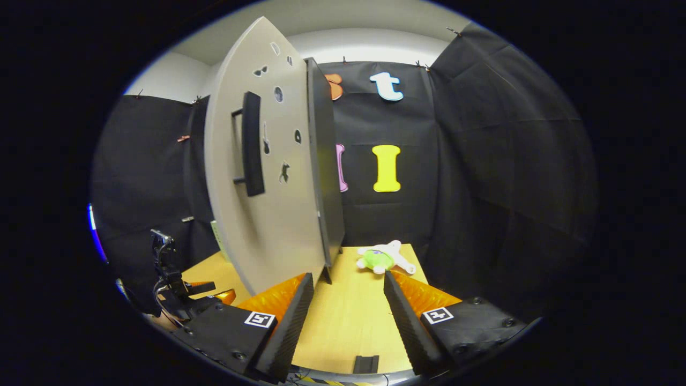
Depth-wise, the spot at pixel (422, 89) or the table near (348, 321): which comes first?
the table near (348, 321)
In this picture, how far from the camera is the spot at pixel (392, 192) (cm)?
~97 cm
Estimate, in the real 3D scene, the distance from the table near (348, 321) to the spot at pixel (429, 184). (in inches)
~36 in
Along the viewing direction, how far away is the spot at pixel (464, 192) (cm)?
~74 cm
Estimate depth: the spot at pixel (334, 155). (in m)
~0.68 m
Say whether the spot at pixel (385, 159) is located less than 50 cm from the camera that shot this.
no
